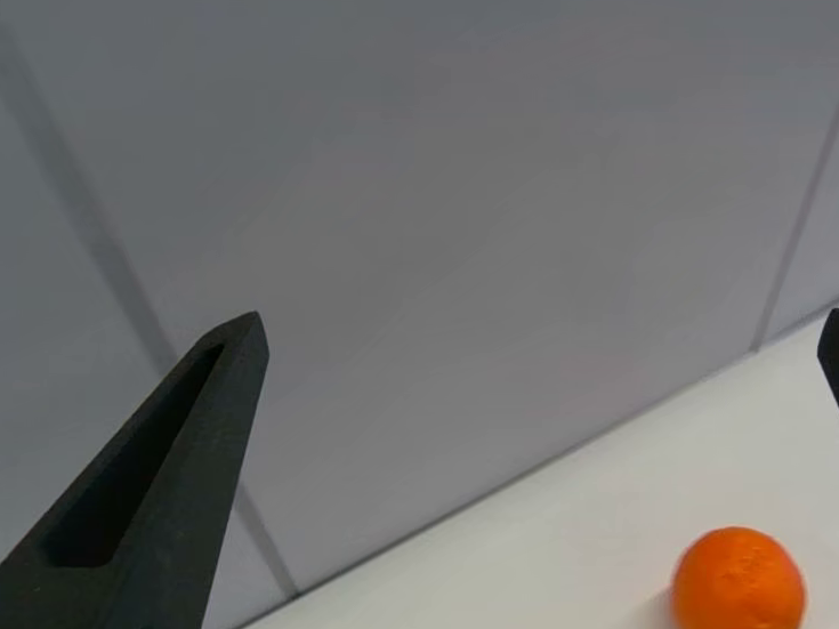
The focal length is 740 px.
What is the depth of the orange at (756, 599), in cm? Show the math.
Real size ~ 7.2 cm
Edge pixels: (673, 579), (803, 611)
Size in pixels = sqrt((803 - 673)**2 + (611 - 579)**2) = 134 px
Distance from the camera = focal length * real size / size in pixels = 740 * 7.2 / 134 = 39.8 cm
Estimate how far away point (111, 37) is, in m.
0.216
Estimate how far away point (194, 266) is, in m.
0.281
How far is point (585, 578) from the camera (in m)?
0.488
